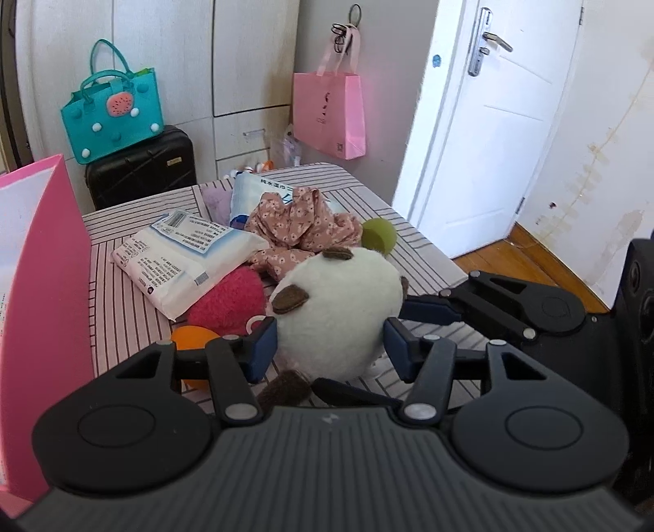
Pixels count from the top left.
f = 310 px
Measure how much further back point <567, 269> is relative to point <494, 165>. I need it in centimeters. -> 20.1 cm
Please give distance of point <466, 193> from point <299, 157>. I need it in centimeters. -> 67.5 cm
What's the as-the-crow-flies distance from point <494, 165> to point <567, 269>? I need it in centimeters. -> 76.4 cm
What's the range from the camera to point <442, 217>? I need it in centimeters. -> 107.5 cm
